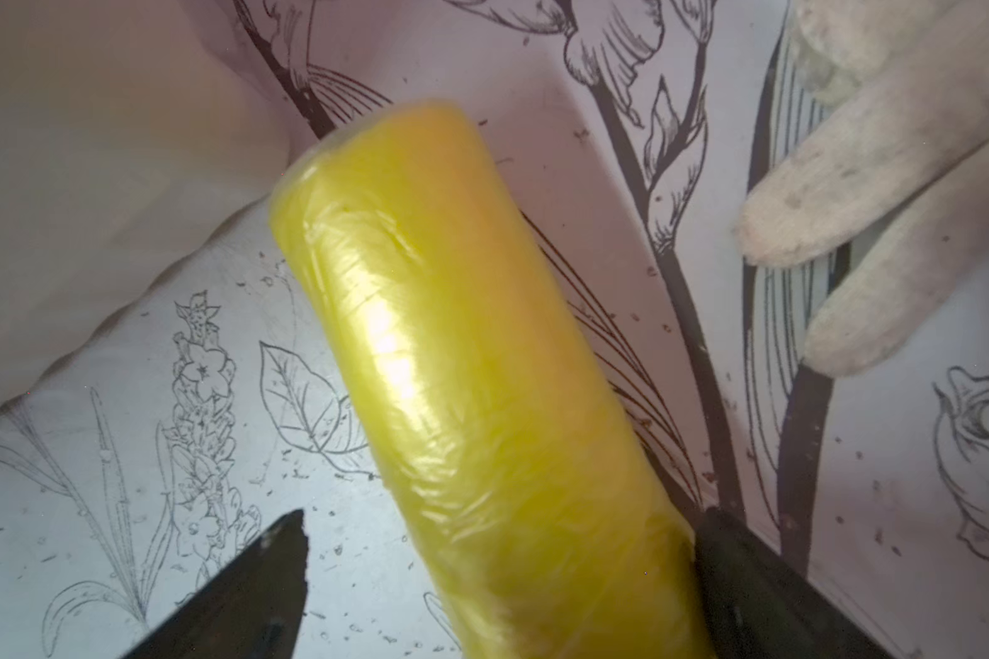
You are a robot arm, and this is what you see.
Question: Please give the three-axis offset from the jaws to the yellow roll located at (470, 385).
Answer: left: 0.7 cm, up: 3.4 cm and forward: 0.8 cm

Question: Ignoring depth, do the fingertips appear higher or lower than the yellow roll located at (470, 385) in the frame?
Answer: lower

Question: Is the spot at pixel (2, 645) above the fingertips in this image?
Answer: no

